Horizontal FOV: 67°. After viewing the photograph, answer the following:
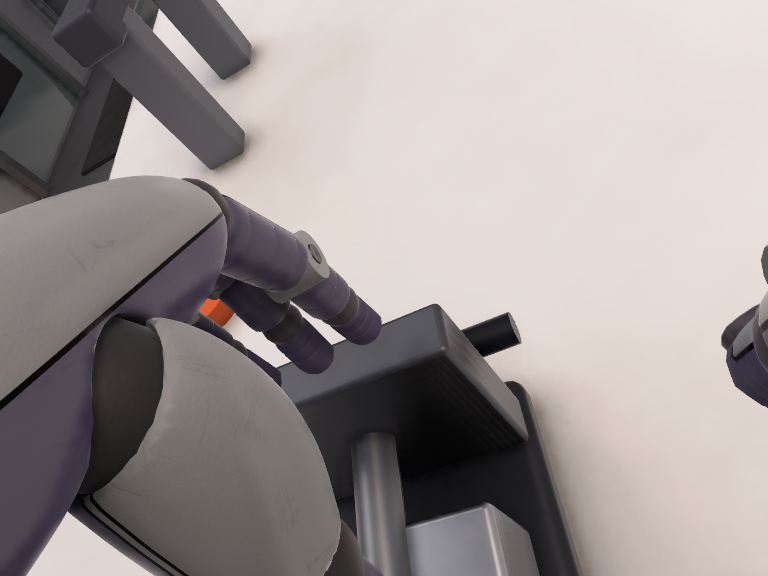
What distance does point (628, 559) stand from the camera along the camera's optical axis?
271 mm

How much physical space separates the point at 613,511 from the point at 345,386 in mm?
154

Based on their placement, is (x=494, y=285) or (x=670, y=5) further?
(x=670, y=5)

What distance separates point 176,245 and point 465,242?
338 mm

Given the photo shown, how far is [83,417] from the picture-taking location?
0.225ft

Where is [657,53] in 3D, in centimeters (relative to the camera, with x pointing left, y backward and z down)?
(-20.2, -43.0, -17.4)

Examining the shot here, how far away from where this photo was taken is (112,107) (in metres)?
3.144

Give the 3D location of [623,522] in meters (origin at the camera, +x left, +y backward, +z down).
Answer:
(-0.116, -0.280, 0.113)

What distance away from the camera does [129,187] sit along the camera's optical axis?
10.6 cm

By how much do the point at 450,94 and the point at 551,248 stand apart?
0.212m

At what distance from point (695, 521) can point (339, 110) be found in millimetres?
485

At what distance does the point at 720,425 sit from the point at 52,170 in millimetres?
3533

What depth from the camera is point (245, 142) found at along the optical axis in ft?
2.190

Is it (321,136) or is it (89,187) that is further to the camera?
(321,136)

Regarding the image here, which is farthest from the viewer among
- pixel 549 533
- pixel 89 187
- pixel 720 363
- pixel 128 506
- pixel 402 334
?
pixel 720 363

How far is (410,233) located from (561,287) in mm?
136

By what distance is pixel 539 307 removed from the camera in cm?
36.5

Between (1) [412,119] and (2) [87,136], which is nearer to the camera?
(1) [412,119]

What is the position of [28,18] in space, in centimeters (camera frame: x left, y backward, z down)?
(209.8, -343.0, -159.1)

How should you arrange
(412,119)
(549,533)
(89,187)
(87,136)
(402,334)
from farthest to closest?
(87,136) → (412,119) → (549,533) → (402,334) → (89,187)

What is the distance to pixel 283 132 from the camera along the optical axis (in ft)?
2.091

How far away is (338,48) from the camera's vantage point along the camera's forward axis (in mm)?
678

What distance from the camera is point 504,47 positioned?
524mm
